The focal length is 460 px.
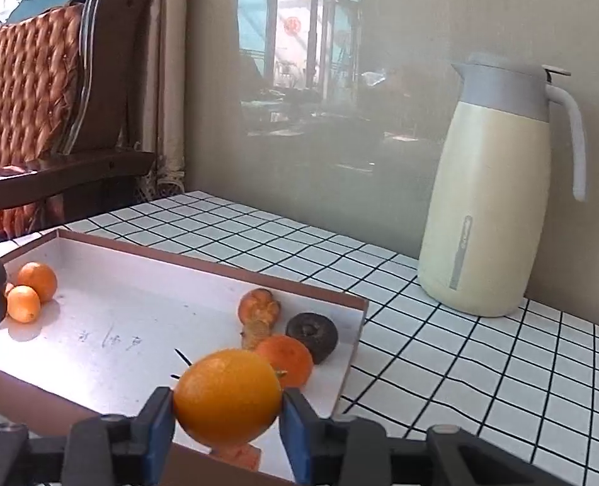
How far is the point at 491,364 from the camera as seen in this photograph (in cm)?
39.7

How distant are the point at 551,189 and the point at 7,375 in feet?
1.930

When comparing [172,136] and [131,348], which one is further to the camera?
[172,136]

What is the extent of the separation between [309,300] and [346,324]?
1.47 inches

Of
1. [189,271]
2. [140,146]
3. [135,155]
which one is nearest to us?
[189,271]

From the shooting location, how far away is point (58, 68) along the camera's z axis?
0.705m

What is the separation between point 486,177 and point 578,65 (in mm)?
219

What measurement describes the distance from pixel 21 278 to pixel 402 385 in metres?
0.345

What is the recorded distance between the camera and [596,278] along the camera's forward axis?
0.509 m

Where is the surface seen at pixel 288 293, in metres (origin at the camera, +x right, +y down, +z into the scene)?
(-0.010, 0.043, 0.403)

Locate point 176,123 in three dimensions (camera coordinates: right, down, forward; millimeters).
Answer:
(-215, -218, 805)

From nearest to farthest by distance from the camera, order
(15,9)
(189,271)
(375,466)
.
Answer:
(375,466) < (189,271) < (15,9)

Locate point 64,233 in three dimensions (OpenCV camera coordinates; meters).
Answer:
(-0.245, -0.014, 0.452)

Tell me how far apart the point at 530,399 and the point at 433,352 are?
101mm

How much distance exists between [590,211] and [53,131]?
80.7 centimetres

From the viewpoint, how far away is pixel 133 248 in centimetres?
43.4

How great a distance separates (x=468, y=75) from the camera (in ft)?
1.493

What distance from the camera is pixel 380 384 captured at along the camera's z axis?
0.354m

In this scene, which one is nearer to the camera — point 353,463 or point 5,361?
point 353,463

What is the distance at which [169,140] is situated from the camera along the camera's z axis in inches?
31.90

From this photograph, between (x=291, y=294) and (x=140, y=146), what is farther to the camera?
(x=140, y=146)

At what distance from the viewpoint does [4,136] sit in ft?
2.589

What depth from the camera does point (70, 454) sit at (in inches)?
2.78
